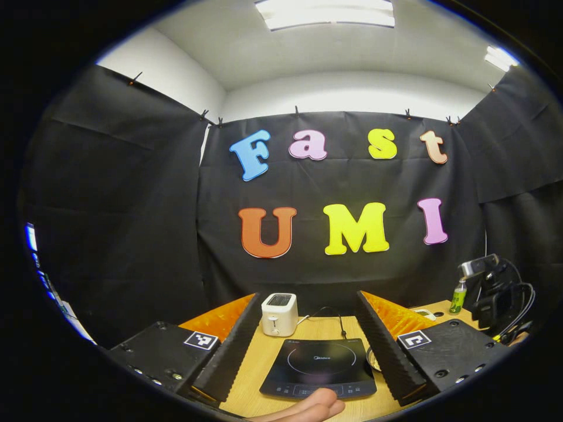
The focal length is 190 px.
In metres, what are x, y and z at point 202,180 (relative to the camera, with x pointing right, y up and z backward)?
(-0.503, 0.213, -1.097)

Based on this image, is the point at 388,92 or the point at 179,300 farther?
the point at 388,92

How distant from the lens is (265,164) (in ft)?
3.544

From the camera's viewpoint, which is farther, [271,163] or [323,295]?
[271,163]

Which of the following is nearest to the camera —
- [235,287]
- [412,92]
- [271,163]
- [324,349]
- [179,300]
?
[324,349]

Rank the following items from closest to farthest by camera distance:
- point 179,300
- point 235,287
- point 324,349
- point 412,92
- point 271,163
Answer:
1. point 324,349
2. point 179,300
3. point 235,287
4. point 271,163
5. point 412,92

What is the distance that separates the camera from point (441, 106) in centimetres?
109.8

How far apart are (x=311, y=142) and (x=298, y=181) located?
0.312 m

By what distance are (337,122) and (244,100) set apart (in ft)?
5.038

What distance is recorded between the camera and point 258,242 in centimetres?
96.3

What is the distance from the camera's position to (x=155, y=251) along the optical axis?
28.42 inches

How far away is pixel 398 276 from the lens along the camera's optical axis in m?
0.773

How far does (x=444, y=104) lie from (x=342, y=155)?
1629 mm

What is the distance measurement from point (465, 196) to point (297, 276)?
3.940ft

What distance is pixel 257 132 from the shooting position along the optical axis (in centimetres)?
114.9

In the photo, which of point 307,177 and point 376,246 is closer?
point 376,246

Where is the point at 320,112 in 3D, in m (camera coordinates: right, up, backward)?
(0.251, 0.815, -1.161)

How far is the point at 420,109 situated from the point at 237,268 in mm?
2163

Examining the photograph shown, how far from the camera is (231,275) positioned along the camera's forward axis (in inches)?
36.80

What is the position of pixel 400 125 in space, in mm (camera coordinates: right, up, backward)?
(825, 724, -1019)

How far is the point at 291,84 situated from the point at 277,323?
8.591 feet

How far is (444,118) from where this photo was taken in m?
1.004

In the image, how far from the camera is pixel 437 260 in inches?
28.50
